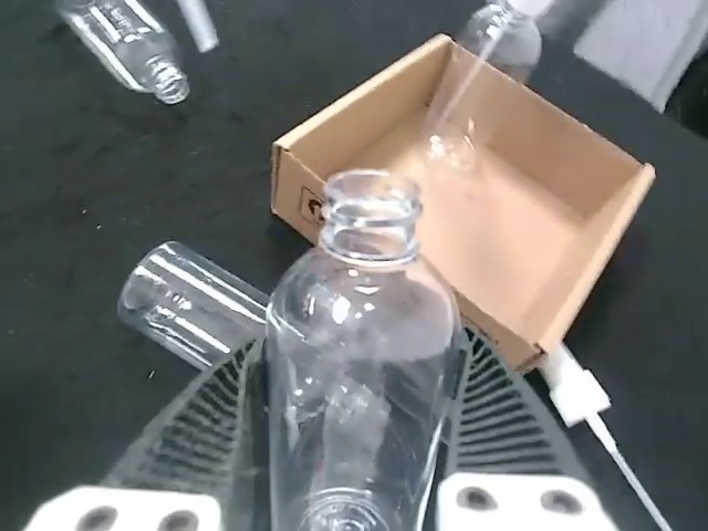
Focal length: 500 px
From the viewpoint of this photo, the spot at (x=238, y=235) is 26.0cm away.
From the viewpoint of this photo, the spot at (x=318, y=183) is 23.3cm away.
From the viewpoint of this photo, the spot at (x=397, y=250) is 10.3cm away.
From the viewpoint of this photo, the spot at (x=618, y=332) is 28.0cm away.
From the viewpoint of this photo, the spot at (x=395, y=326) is 10.2cm away.
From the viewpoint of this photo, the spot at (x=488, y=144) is 33.3cm away.
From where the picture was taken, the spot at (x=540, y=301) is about 26.4cm away.
